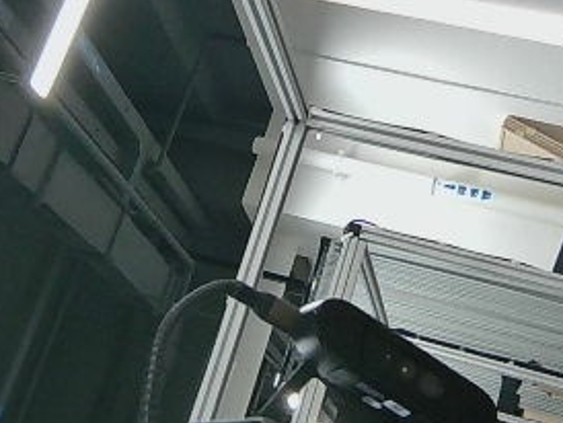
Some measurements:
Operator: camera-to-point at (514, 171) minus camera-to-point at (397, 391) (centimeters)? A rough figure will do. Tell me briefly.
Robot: Something like 108cm.
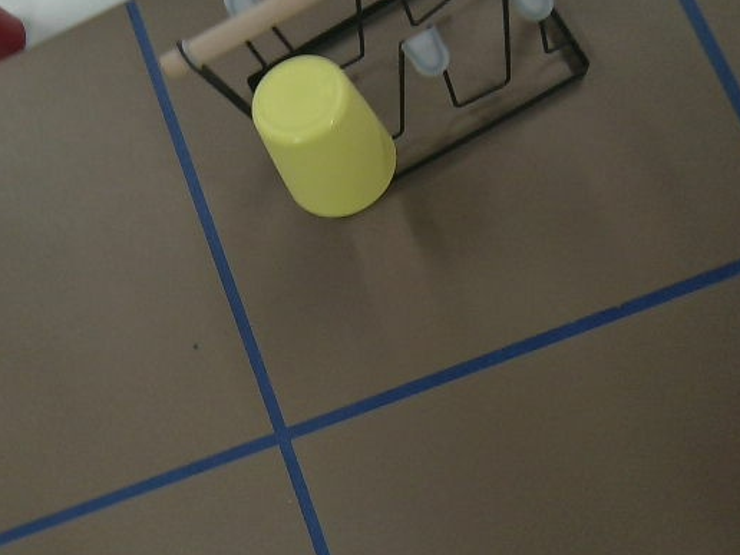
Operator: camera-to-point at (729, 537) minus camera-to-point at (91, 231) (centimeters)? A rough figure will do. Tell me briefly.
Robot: Something like -10cm.
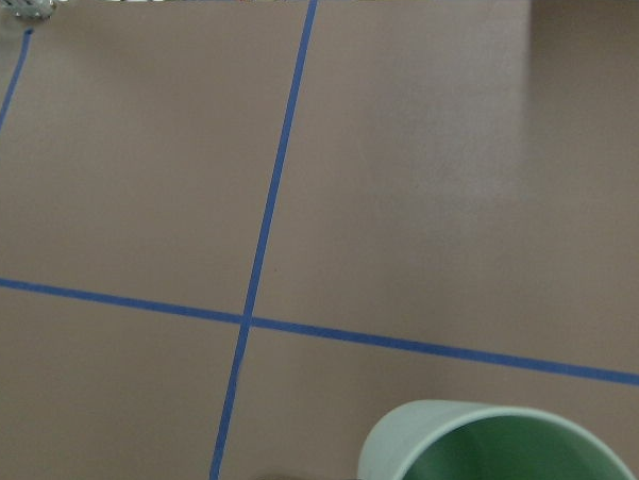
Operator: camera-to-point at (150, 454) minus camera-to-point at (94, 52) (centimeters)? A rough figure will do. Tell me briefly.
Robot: Something like -16cm.
